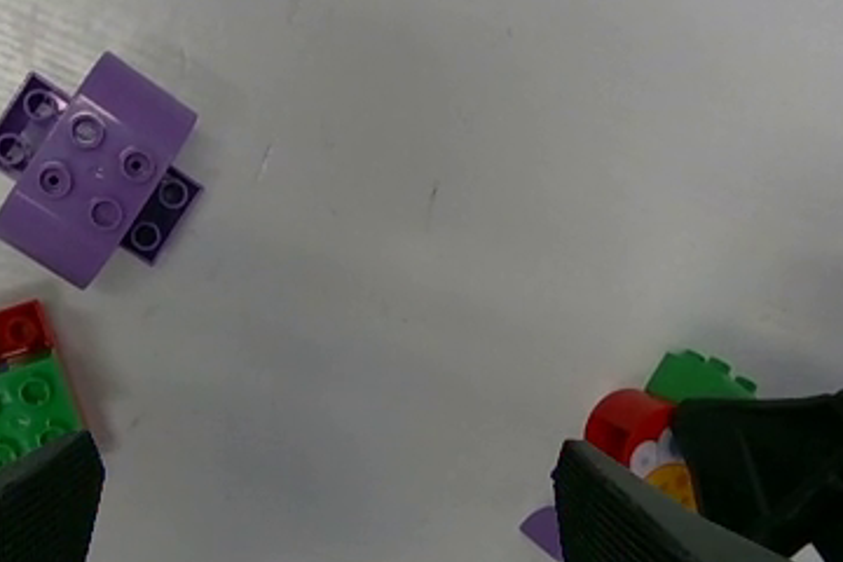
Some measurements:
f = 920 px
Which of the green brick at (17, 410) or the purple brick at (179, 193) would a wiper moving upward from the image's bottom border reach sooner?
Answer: the green brick
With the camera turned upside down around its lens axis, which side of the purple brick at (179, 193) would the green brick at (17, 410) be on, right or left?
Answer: right
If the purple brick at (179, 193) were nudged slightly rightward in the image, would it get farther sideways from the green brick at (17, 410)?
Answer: yes
